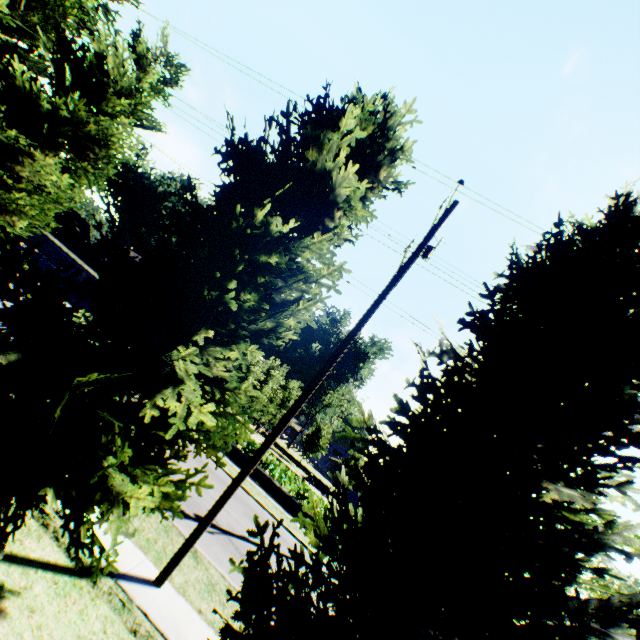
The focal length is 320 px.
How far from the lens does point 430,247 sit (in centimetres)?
907

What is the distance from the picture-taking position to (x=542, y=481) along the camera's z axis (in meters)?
4.52

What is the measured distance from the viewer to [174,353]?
171 inches

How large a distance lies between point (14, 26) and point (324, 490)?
4849 cm

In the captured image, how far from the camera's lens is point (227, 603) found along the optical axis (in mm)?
7289

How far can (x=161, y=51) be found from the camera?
8203 millimetres

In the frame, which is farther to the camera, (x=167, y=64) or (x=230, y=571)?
(x=167, y=64)

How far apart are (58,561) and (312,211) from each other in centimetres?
735

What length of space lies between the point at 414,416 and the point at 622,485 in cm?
238

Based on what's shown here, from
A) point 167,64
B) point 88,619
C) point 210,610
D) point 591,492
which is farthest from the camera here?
point 167,64

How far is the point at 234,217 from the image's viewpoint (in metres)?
4.55

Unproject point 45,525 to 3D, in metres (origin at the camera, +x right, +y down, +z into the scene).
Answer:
(-4.81, 3.60, 5.61)

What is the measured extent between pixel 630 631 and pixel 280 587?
3807 mm

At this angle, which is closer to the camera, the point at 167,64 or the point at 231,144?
the point at 231,144

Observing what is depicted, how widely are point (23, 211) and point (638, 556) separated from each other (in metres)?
10.9

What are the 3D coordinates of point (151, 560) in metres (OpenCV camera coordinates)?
(-3.52, 5.02, 6.68)

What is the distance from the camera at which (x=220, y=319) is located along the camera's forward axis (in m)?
5.09

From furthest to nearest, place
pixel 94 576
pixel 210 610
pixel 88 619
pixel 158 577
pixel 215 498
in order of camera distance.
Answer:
pixel 215 498 > pixel 210 610 > pixel 158 577 > pixel 88 619 > pixel 94 576

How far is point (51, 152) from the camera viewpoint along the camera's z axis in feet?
23.1

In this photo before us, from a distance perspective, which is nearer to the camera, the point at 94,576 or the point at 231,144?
the point at 94,576

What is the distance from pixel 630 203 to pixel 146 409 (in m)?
9.08

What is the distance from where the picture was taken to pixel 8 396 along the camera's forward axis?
12.1 feet

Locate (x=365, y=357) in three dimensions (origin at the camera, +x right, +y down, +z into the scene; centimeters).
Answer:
(1133, 934, 7969)
